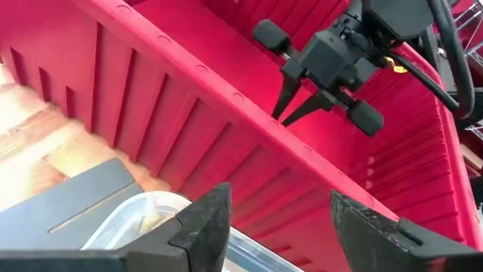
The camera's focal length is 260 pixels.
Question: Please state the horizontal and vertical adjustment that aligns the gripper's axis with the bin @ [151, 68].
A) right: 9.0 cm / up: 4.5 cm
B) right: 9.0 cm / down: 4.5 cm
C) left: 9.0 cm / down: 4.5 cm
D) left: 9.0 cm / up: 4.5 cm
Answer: D) left: 9.0 cm / up: 4.5 cm

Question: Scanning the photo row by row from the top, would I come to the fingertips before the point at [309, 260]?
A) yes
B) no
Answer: A) yes

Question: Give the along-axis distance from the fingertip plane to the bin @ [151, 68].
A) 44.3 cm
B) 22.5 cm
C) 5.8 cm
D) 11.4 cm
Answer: D) 11.4 cm

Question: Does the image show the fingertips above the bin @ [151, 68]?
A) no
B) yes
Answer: A) no

